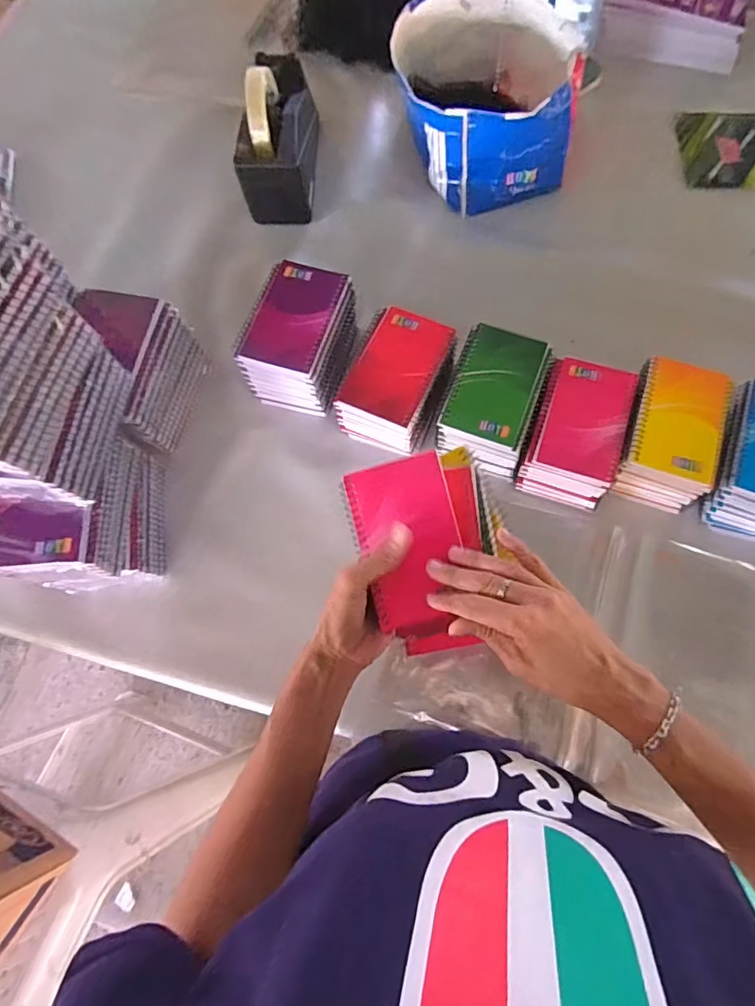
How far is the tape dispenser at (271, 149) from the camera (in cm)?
67.5
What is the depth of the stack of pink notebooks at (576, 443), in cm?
58.7
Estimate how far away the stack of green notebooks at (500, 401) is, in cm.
58.6
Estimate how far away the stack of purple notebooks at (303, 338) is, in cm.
60.3
